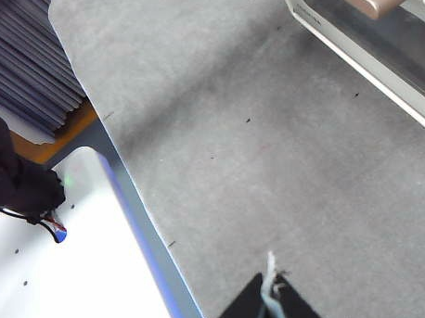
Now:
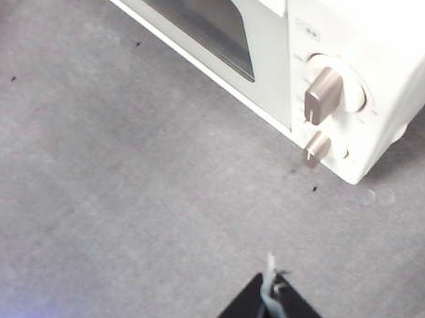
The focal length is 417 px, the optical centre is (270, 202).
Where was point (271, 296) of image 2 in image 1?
on the gripper
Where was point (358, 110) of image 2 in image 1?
out of view
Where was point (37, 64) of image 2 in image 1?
[268, 109]
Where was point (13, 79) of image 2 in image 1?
[248, 121]
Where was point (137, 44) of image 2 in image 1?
[356, 94]
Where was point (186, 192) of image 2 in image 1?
[384, 238]
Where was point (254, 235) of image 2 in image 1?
out of view
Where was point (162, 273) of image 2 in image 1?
[351, 313]
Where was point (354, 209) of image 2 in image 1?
out of view
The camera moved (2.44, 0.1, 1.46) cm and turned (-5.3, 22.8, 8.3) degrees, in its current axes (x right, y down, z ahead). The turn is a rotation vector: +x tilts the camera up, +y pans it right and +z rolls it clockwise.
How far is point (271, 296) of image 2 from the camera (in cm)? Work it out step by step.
Match in image 1: it moves with the camera, so can't triangulate
Estimated depth ≈ 11.2 cm
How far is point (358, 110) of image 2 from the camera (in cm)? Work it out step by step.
Match in image 1: out of view, so can't triangulate
Estimated depth ≈ 21.9 cm
